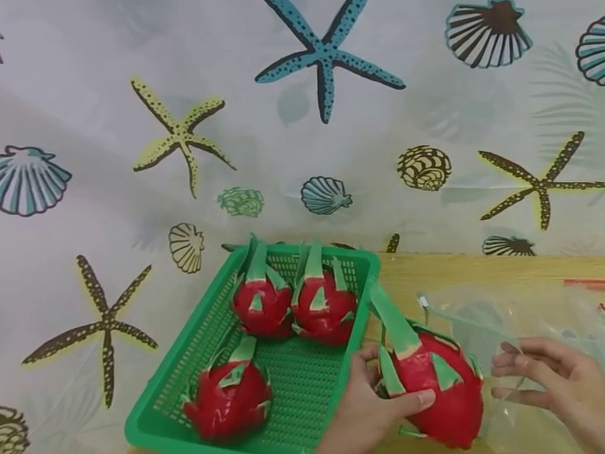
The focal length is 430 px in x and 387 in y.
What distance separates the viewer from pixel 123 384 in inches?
25.93

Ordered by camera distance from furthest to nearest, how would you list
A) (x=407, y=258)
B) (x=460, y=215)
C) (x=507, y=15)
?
(x=407, y=258), (x=460, y=215), (x=507, y=15)

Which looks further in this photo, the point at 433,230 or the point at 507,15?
the point at 433,230

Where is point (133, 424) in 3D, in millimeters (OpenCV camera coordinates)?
(-201, 265, 597)

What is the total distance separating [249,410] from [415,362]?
0.26 m

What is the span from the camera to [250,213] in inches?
33.10

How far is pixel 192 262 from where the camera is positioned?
80.5 cm

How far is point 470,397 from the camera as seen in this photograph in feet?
1.46

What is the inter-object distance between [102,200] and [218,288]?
0.717ft

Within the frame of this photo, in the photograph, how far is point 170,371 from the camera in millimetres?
652

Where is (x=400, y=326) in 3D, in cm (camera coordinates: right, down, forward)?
(10.4, 11.7, 46.0)

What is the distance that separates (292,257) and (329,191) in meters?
0.14

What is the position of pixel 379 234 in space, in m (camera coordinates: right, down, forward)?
(0.141, 0.016, 0.784)

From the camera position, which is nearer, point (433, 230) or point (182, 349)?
point (182, 349)

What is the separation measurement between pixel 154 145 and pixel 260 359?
0.39 meters

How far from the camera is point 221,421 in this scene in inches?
22.90

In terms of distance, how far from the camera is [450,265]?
0.76 m

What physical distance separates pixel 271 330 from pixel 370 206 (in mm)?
269

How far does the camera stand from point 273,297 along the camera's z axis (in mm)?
703

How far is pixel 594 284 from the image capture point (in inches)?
24.93

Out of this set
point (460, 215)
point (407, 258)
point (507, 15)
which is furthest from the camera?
point (407, 258)

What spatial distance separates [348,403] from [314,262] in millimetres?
274

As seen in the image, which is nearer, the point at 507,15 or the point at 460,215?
the point at 507,15
